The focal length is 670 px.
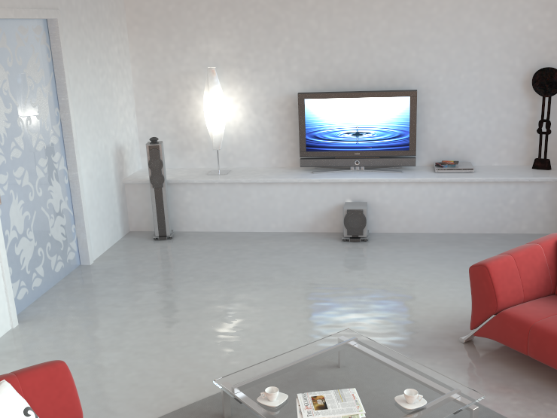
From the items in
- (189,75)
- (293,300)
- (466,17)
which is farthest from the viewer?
(189,75)

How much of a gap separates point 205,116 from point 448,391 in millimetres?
4981

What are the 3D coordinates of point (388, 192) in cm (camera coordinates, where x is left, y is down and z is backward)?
(-124, -19, -752)

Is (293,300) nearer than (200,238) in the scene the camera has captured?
Yes

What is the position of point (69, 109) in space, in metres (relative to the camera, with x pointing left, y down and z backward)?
(2.04, -0.97, -6.60)

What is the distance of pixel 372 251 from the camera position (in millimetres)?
7057

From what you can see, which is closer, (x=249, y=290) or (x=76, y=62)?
(x=249, y=290)

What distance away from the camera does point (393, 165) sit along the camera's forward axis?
25.5 ft

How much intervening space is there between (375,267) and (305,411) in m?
3.13

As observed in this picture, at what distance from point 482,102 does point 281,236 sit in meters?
2.77

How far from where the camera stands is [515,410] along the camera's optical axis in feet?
13.4

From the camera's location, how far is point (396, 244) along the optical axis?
23.7 ft

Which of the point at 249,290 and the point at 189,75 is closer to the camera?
the point at 249,290

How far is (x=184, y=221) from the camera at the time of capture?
315 inches

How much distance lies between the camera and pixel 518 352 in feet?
15.7

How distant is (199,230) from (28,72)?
2756 mm

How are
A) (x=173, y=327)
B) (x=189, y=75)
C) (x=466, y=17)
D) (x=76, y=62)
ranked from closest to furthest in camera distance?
(x=173, y=327)
(x=76, y=62)
(x=466, y=17)
(x=189, y=75)

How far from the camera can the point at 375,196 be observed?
756 centimetres

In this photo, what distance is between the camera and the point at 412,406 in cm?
363

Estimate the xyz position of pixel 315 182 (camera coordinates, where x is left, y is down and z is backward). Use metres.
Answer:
(-0.42, -0.30, -7.58)

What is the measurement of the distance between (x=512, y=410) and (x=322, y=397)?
50.0 inches

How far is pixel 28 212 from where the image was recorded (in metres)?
6.04

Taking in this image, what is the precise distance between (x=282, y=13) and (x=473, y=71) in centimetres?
229
